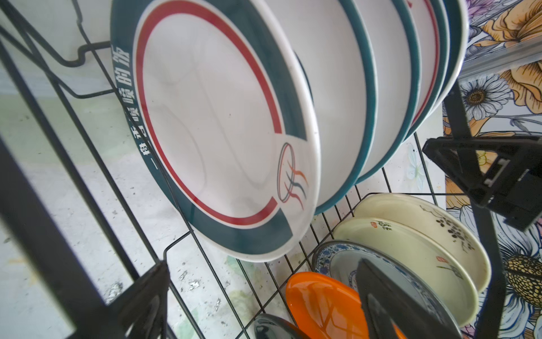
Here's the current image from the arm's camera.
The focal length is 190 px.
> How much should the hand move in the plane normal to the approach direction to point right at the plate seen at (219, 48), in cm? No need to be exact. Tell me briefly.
Move 2 cm to the left and 9 cm up.
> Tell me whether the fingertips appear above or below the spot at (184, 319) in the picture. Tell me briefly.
The fingertips appear above the spot at (184, 319) in the picture.
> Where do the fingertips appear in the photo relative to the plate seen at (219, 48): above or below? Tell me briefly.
The fingertips appear below the plate seen at (219, 48) in the photo.
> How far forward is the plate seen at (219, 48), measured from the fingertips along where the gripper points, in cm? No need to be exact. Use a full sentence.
The plate seen at (219, 48) lies ahead of the gripper tips, along the gripper axis, by 3 cm.
